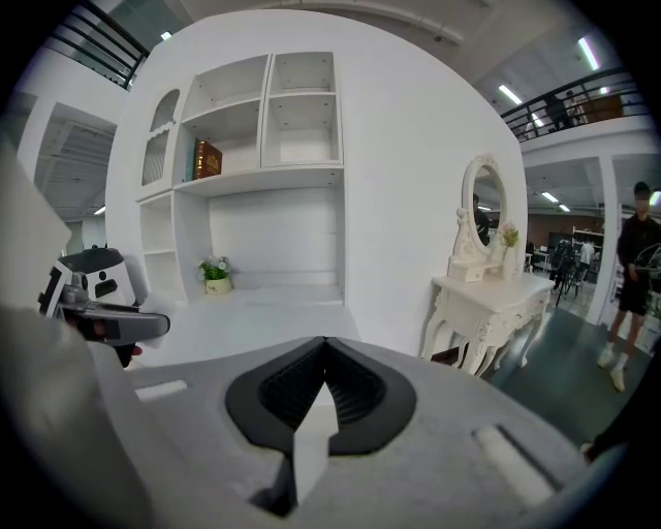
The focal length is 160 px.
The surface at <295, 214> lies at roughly 29.1 inches from the camera.
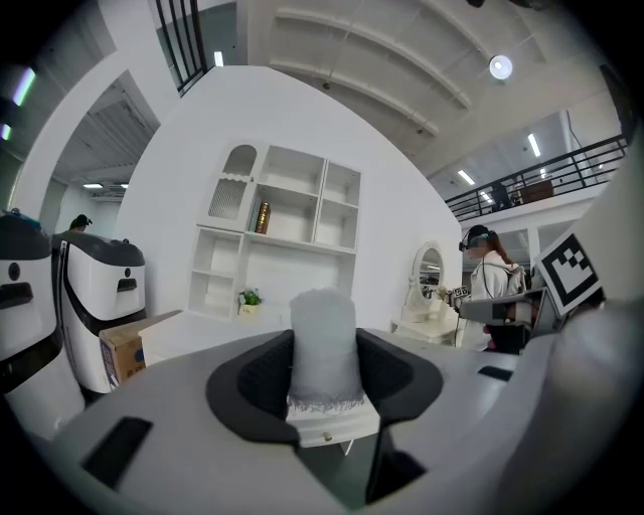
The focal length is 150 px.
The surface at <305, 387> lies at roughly 3.3 inches from the camera.
